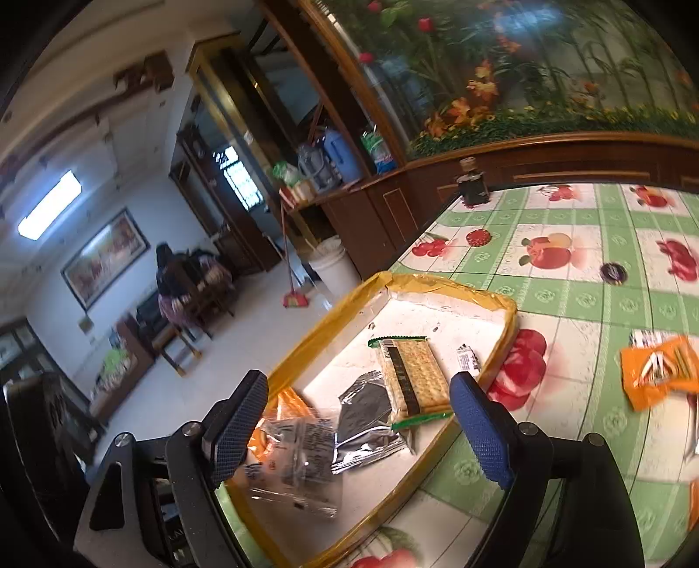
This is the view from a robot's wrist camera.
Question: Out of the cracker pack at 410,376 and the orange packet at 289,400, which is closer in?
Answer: the cracker pack

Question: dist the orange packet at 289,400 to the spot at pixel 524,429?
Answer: 251 mm

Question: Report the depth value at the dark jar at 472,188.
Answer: 464 mm

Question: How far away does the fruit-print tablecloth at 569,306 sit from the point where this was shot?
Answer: 209 mm

